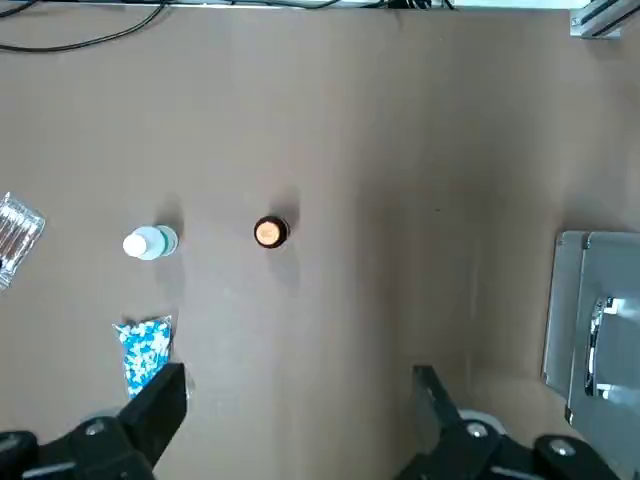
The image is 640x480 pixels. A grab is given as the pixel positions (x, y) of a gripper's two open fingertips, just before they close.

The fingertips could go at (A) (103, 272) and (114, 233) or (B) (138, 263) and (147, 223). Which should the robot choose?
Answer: B

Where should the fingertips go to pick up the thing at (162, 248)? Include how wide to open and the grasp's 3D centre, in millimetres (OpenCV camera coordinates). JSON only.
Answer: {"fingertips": [[138, 263], [153, 225]], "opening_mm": 55, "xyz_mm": [-235, -2, 515]}

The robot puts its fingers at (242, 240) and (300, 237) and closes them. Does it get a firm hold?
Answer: Yes

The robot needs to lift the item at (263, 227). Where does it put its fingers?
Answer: [[249, 232], [291, 232]]

